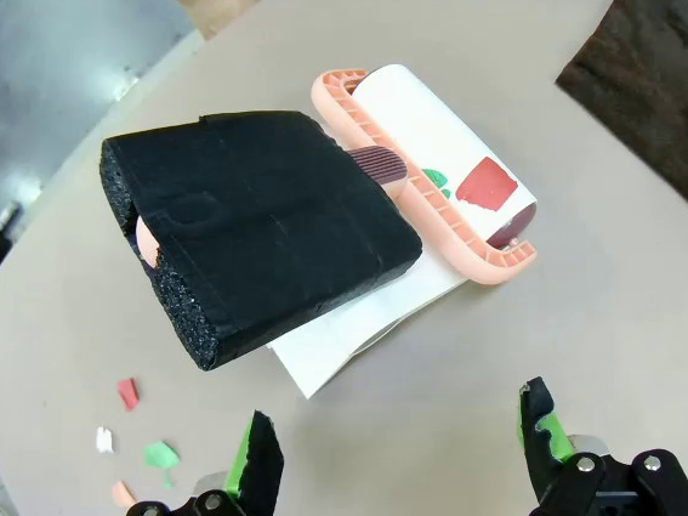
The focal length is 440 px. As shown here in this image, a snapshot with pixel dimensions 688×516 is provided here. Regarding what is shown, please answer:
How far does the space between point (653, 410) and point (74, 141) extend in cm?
158.5

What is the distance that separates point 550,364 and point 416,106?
0.15 metres

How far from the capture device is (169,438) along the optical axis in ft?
0.83

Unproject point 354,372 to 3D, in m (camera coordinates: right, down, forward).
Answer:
(0.006, 0.063, 0.239)

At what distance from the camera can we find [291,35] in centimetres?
28.9

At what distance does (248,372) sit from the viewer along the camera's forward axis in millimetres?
252

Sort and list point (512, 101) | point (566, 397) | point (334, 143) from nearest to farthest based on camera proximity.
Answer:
1. point (334, 143)
2. point (566, 397)
3. point (512, 101)

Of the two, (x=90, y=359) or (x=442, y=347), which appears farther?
(x=90, y=359)

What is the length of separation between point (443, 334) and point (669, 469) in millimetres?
164

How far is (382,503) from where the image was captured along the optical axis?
0.730 ft

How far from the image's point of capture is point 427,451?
0.733 feet

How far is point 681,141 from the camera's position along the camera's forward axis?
0.703 ft

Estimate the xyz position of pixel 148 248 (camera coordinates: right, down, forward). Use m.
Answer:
(-0.052, -0.003, 0.109)

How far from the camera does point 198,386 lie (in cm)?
25.6

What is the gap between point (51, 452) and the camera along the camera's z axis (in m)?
0.27

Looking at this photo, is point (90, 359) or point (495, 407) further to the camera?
point (90, 359)

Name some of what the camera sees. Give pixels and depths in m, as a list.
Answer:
- lint roller (432,163): 0.194 m
- table (644,327): 0.209 m

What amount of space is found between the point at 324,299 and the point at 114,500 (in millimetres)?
266
